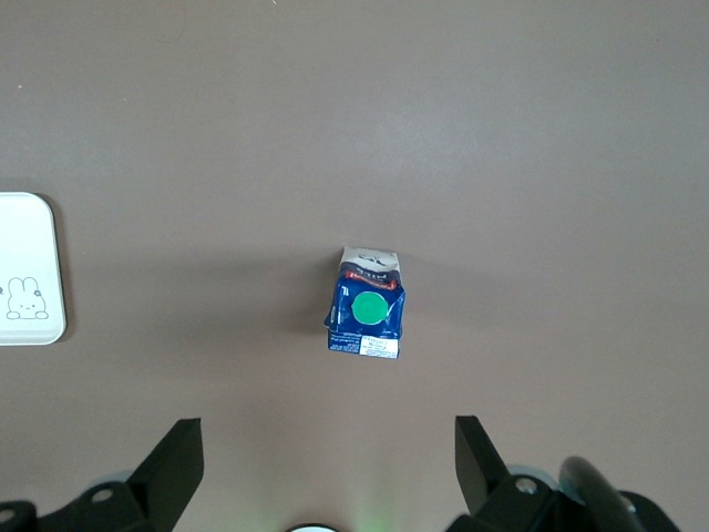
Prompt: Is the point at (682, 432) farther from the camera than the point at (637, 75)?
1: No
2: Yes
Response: 2

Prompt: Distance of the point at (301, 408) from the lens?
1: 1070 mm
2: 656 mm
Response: 2

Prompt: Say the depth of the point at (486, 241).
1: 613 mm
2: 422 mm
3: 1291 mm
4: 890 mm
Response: 1

